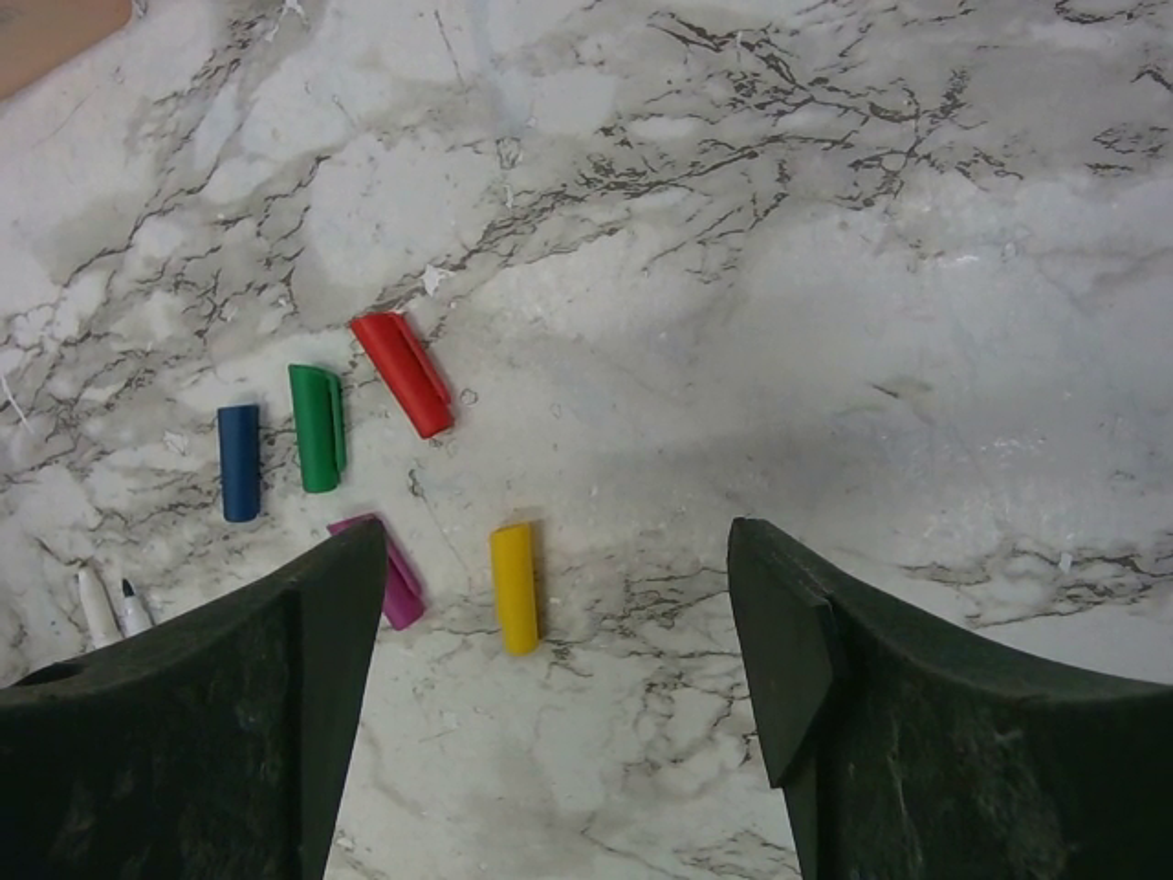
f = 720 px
Looking at the picture, is the blue cap at <239, 422> down or up from the purple pen at <400, 594>? Just say which.
[a] up
[b] down
a

In the image, to move the purple pen at <400, 594> to the red cap at <389, 340>, is the direction down or up?
[a] down
[b] up
b

